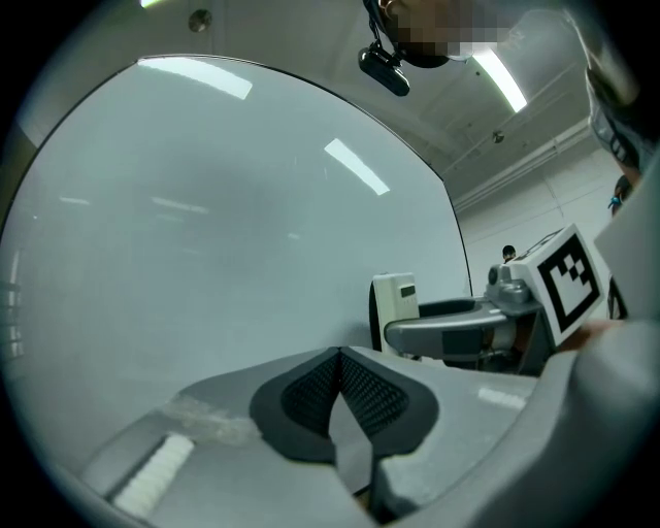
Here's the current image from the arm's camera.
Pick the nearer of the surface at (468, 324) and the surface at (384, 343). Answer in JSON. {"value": "surface at (468, 324)"}
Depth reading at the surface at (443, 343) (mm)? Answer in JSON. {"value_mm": 94}
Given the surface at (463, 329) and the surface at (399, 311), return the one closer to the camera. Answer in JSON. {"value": "surface at (463, 329)"}
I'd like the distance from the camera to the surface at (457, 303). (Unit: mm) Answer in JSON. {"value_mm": 145}
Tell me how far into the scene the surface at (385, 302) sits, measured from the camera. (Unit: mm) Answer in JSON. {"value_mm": 133}
